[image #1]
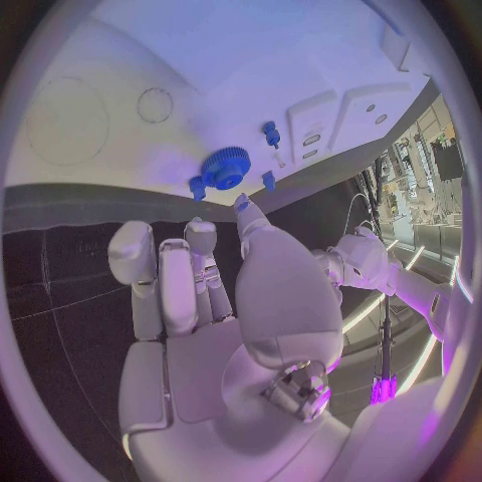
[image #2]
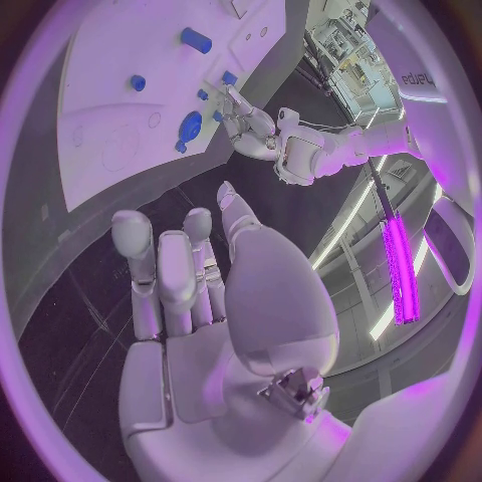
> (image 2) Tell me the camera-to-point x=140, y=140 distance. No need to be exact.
~16 cm
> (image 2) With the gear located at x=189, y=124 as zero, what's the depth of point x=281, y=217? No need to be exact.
~94 cm
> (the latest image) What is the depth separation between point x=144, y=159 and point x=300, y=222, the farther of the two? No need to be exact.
~96 cm
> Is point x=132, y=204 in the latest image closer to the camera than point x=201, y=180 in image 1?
nope
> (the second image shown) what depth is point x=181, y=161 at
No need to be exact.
~33 cm
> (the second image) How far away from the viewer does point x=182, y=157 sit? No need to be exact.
~33 cm
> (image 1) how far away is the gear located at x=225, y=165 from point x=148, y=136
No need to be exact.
~8 cm
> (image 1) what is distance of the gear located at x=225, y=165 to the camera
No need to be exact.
~14 cm
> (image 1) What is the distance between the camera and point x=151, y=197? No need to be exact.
~17 cm
